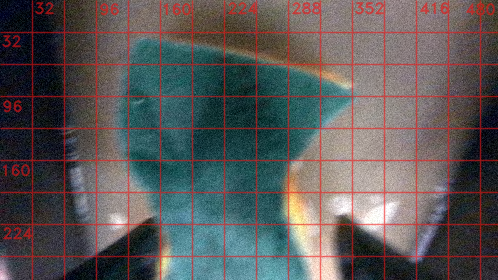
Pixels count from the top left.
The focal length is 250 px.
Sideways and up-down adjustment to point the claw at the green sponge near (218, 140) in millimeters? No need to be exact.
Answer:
You'd go 9 mm left and 36 mm up.
